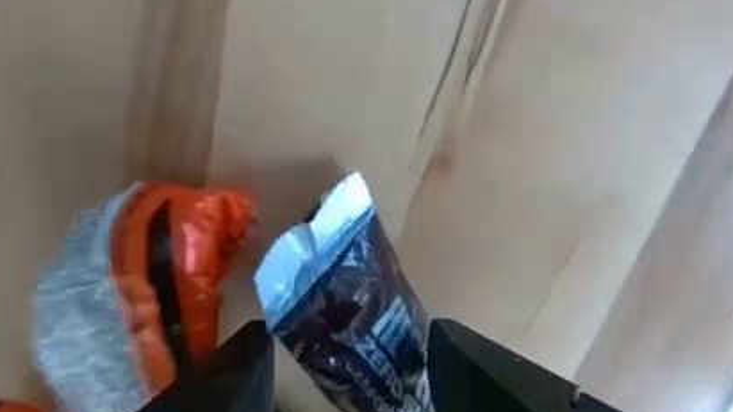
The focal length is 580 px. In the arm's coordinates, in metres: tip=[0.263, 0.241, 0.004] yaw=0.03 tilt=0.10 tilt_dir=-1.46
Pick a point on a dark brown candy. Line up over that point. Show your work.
Dark brown candy: at (350, 320)
Where the gripper would land: (363, 344)
Offset right in the picture: about -0.003 m
Offset up in the picture: about 0.008 m
Picture right, in the arm's axes = (cos(yaw), sin(yaw)) = (cos(0.03), sin(0.03)) = (1.000, 0.030)
Picture up, in the arm's axes = (-sin(yaw), cos(yaw)) = (-0.030, 1.000)
Move = offset right * picture right + offset up * picture up = -0.003 * (1.000, 0.030) + 0.008 * (-0.030, 1.000) = (-0.003, 0.008) m
Target = tip + move = (0.263, 0.241) + (-0.003, 0.008) = (0.260, 0.249) m
Length of the move = sqrt((-0.003)^2 + 0.008^2) = 0.009 m
Lined up already (within 0.02 m)? 0.009 < 0.02, so yes
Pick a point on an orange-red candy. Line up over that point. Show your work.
Orange-red candy: at (138, 288)
Where the gripper would land: (363, 344)
Offset right in the picture: about -0.037 m
Offset up in the picture: about 0.018 m
Picture right, in the arm's axes = (cos(yaw), sin(yaw)) = (cos(0.03), sin(0.03)) = (1.000, 0.030)
Picture up, in the arm's axes = (-sin(yaw), cos(yaw)) = (-0.030, 1.000)
Move = offset right * picture right + offset up * picture up = -0.037 * (1.000, 0.030) + 0.018 * (-0.030, 1.000) = (-0.038, 0.017) m
Target = tip + move = (0.263, 0.241) + (-0.038, 0.017) = (0.225, 0.258) m
Length of the move = sqrt((-0.038)^2 + 0.017^2) = 0.042 m
Lined up already (within 0.02 m)? 0.042 >= 0.02, so no
